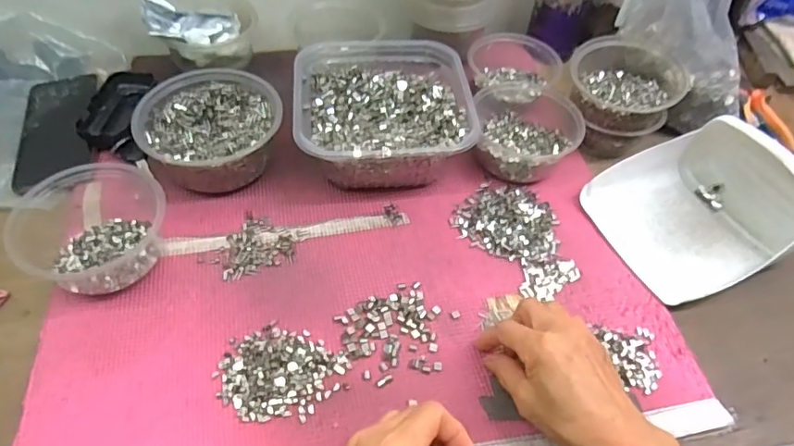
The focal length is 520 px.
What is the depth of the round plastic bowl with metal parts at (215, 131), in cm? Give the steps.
Endpoints: (130, 122), (282, 122)
Real size ≈ 15.3 cm
Size in pixels = 282 - 130 = 152 px
Depth = focal length * real size / size in pixels = 520 * 15.3 / 152 = 52.3 cm
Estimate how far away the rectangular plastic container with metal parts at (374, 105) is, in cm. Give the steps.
Endpoints: (292, 116), (478, 116)
Real size ≈ 19.5 cm
Size in pixels = 478 - 292 = 186 px
Depth = focal length * real size / size in pixels = 520 * 19.5 / 186 = 54.5 cm
